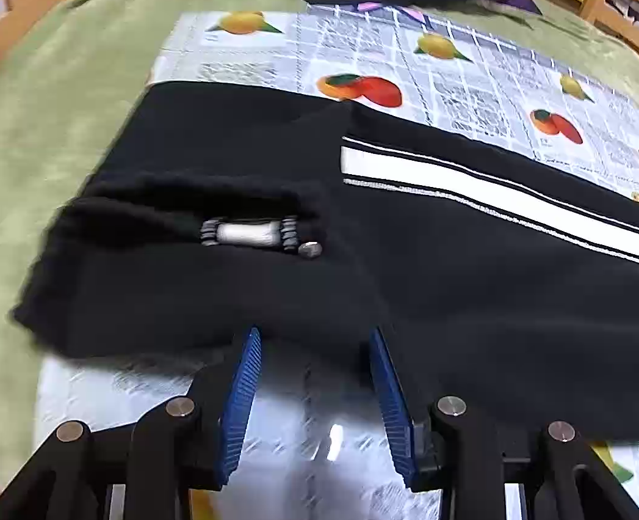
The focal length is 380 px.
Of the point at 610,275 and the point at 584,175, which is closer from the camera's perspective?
the point at 610,275

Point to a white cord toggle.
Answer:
(254, 234)

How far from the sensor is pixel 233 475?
0.156 m

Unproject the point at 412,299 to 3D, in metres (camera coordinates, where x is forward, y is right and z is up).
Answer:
(0.196, 0.049, -0.021)

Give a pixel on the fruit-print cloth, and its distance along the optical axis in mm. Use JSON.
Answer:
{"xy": [381, 59], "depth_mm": 371}

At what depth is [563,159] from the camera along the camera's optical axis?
0.334 metres

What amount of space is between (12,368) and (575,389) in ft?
1.083

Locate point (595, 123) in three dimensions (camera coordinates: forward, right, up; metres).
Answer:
(0.402, 0.394, 0.187)

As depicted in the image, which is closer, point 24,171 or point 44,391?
point 44,391

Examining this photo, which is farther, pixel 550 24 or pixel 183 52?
pixel 550 24

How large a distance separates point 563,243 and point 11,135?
475 millimetres

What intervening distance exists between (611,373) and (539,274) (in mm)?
89

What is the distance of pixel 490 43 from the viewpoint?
466 mm

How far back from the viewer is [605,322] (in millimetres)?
205

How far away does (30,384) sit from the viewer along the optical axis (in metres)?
0.153

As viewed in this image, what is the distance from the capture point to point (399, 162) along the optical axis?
27.3 centimetres

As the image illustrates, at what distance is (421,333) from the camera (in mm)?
186

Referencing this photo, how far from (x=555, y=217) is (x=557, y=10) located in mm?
938

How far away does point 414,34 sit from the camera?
42.0 cm
